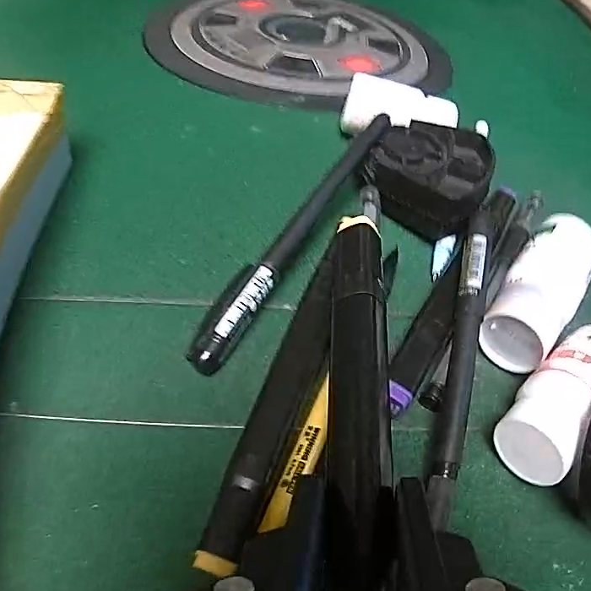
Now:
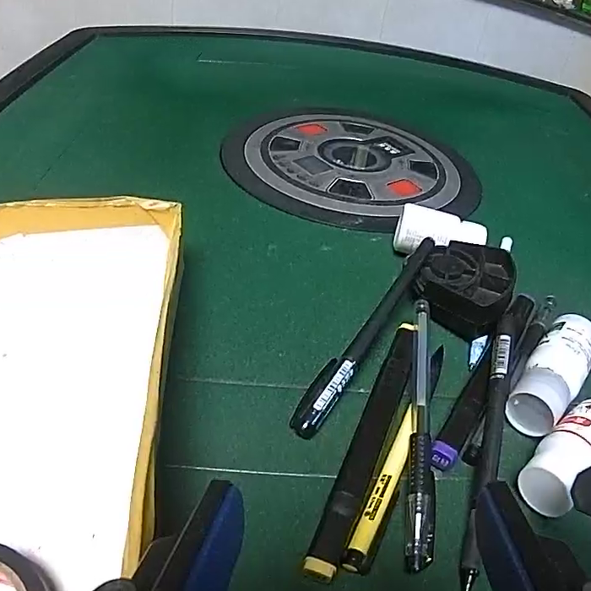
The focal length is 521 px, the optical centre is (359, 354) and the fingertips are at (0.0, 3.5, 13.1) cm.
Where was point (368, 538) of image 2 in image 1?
[283, 520]
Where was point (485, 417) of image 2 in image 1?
[452, 346]
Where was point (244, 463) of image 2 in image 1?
[124, 411]
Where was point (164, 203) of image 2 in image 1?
[43, 85]
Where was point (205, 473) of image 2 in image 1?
[73, 425]
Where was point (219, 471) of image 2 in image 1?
[91, 422]
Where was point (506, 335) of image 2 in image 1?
[482, 236]
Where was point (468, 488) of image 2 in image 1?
[426, 443]
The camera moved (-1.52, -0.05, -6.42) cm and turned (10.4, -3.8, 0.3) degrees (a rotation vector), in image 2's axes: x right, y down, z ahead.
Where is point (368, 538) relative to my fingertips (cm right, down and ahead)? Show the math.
Same point in image 1: (283, 520)
Lens distortion: small
With the camera's turn undone = (283, 520) rotated by (-10.4, 3.8, -0.3) degrees = (315, 630)
Parallax in y = 630 - 538 = 92 px
Pixels from centre = 630 - 354 = 276 px
Depth = (focal length * move down - pixels from centre * move ahead) / parallax = (521 * (-0.05) - 276 * (-6.42)) / 92 = (-26.05 - (-1771.92)) / 92 = 1745.87 / 92 = 19.0 cm
Right of the camera ≈ 0.3 cm
Down from the camera ≈ 7.0 cm
From the fingertips = (right, down, depth) - fingertips = (0.3, 7.0, 19.0) - (0.0, 3.5, 13.1) = (0.3, 3.5, 5.9) cm
Would the fingertips close on that exact spot? no
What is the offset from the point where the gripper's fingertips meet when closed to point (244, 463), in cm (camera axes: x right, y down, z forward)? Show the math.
Same point in image 1: (124, 411)
Lens distortion: too large to triangulate
Depth ≈ 21.4 cm
Right of the camera ≈ -4.9 cm
Down from the camera ≈ 4.6 cm
From the fingertips = (right, down, depth) - fingertips = (-4.9, 4.6, 21.4) - (0.0, 3.5, 13.1) = (-4.9, 1.1, 8.3) cm
Would the fingertips close on that exact spot? no
